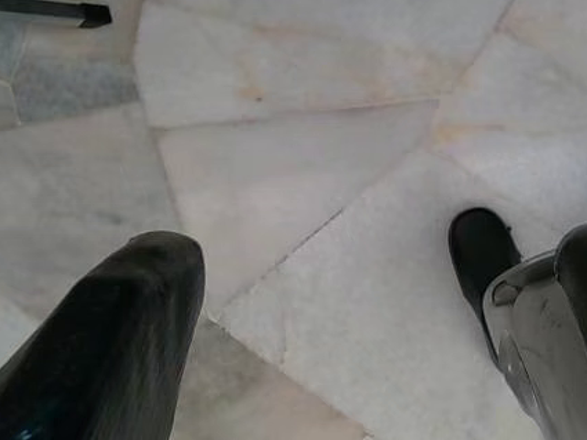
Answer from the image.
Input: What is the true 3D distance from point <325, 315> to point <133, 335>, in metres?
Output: They're about 0.600 metres apart.
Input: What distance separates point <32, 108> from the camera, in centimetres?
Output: Looks like 73.4 centimetres.
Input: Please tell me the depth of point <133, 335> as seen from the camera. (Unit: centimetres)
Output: The camera is 6.9 centimetres from point <133, 335>.
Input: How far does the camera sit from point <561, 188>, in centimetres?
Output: 59.2 centimetres, roughly.
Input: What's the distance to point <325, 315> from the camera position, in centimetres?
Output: Somewhere near 65.8 centimetres.
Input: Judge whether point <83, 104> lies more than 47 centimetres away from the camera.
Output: yes
